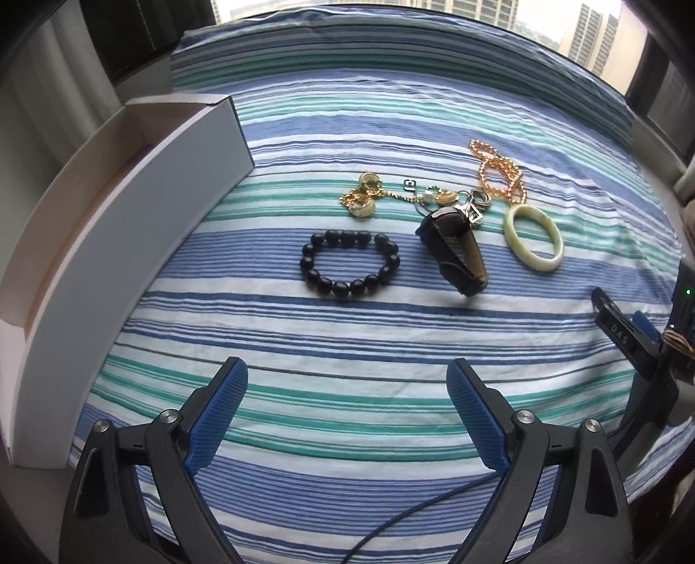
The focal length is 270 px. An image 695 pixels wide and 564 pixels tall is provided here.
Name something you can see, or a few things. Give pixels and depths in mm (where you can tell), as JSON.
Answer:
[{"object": "dark cable", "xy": [391, 521]}, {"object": "dark watch", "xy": [456, 252]}, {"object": "gold bead chain", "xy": [500, 174]}, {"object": "black bead bracelet", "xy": [350, 265]}, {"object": "striped bedspread", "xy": [348, 330], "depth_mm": 202}, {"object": "white cardboard box", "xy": [130, 226], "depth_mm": 174}]

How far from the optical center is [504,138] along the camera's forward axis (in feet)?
0.977

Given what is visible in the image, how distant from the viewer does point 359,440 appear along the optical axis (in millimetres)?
168

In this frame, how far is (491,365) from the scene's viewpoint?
0.603 ft

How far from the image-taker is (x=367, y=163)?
27.3 cm

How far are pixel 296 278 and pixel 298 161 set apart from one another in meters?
0.150

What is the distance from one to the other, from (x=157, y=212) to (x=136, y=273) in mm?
63

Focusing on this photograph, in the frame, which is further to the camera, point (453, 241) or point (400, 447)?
point (453, 241)

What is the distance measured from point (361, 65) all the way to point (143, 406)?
24.98 inches

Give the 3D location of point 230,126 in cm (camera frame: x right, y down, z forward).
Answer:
(-11.4, -16.1, 21.5)

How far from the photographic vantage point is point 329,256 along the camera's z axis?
0.228m

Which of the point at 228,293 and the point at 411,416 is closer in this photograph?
the point at 411,416

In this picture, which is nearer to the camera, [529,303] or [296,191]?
[529,303]

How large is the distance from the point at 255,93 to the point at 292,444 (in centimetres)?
53.0

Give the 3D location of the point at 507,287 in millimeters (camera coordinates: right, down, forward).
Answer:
(145, 0, 209)

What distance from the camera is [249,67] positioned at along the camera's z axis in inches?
15.62

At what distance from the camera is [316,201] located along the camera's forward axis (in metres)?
0.254

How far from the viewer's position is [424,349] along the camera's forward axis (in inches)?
7.61
